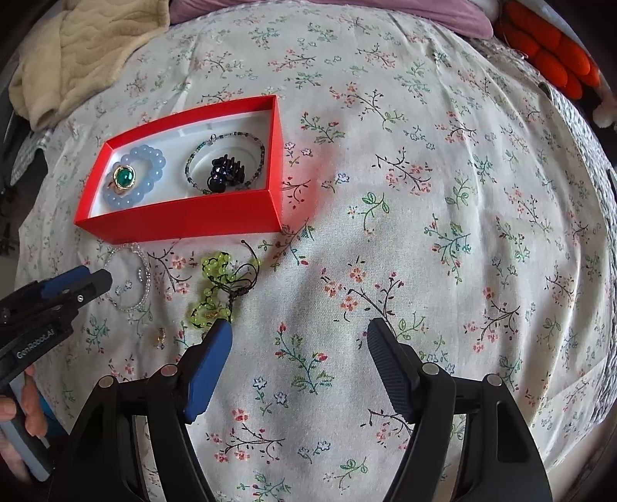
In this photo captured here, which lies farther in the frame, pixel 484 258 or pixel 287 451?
pixel 484 258

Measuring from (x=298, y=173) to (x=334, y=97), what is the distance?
0.356 feet

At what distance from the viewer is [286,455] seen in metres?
0.131

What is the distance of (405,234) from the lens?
0.549ft

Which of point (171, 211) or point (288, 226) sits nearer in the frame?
point (171, 211)

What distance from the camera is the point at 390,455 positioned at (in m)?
0.123

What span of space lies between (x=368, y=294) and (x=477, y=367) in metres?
0.113

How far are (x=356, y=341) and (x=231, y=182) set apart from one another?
13.9 cm

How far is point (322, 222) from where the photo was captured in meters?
0.168

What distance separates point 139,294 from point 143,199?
0.268ft

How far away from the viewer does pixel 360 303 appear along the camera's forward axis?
15.8 centimetres

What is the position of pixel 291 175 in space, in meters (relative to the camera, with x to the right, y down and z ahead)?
(-0.009, -0.073, 0.194)

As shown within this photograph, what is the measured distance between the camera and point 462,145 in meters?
0.184

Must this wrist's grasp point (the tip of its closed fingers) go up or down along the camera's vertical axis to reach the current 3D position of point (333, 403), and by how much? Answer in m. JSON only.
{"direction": "down", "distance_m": 0.060}

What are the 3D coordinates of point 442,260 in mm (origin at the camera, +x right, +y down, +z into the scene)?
(108, -1, 161)

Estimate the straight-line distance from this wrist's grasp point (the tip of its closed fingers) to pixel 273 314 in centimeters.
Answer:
4.0

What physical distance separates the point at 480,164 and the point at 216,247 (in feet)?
0.871

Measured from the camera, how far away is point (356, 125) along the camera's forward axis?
197mm

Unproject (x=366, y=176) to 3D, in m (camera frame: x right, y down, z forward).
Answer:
(0.053, -0.069, 0.181)

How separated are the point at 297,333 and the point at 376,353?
0.216 ft

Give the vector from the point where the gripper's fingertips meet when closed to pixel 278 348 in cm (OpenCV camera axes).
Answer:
(-1.8, 2.5, 2.9)

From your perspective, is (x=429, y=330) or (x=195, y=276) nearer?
(x=429, y=330)

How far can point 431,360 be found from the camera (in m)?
0.142

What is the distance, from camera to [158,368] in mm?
153

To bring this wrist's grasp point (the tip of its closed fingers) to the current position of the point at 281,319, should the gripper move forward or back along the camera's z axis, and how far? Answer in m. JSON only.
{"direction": "forward", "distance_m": 0.033}
